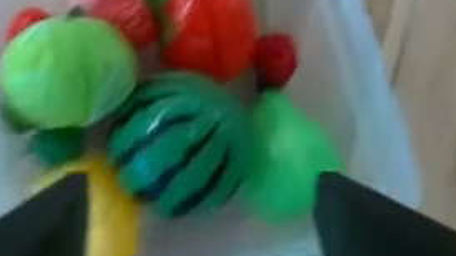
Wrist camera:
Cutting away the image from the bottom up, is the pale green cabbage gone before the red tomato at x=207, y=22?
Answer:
Yes.
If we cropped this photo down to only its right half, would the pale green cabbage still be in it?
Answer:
No.
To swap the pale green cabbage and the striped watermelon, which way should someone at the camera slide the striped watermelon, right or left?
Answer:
Left.
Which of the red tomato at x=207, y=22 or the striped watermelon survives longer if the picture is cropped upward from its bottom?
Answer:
The red tomato.
